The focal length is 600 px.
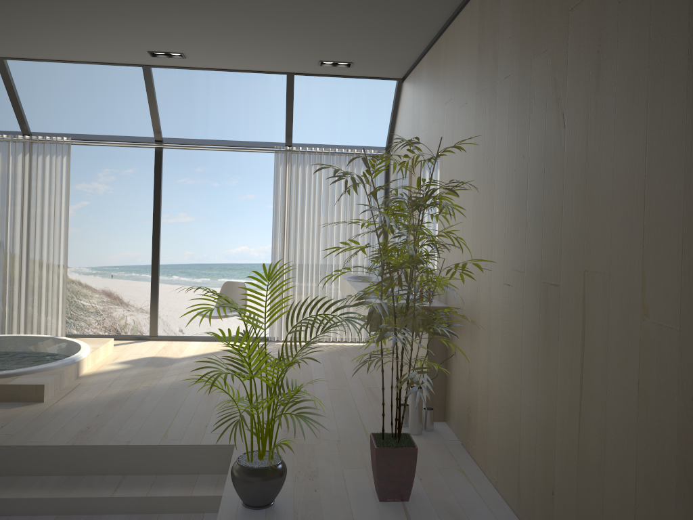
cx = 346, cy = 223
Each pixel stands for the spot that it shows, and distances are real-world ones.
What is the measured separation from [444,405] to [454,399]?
0.76 ft

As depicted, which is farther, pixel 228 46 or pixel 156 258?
pixel 156 258

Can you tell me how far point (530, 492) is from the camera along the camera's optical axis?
260cm

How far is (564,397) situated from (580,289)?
437mm

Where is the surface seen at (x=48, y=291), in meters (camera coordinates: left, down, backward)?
(3.06, 0.69, -6.15)

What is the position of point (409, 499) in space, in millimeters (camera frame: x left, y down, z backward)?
(-297, 1307, -2846)

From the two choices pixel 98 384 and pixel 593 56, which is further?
pixel 98 384

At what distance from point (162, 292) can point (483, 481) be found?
46.8 feet

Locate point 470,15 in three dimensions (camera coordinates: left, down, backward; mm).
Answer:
(-768, -1291, -3707)

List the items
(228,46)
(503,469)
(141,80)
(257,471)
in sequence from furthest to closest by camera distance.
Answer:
(141,80), (228,46), (503,469), (257,471)

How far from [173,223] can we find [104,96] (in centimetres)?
371

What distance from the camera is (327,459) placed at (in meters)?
3.32

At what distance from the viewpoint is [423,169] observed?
490cm

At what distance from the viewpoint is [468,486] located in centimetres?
303

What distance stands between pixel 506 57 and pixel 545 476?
77.8 inches

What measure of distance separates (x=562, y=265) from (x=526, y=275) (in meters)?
0.35

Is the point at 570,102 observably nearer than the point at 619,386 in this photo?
No

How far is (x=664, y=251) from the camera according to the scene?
1720mm

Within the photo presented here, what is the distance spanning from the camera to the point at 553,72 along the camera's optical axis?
2.49 metres

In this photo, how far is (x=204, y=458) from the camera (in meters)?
3.48

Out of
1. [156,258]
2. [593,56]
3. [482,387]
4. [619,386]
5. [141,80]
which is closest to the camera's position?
[619,386]

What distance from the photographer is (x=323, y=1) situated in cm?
392

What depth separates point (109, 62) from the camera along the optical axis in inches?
223
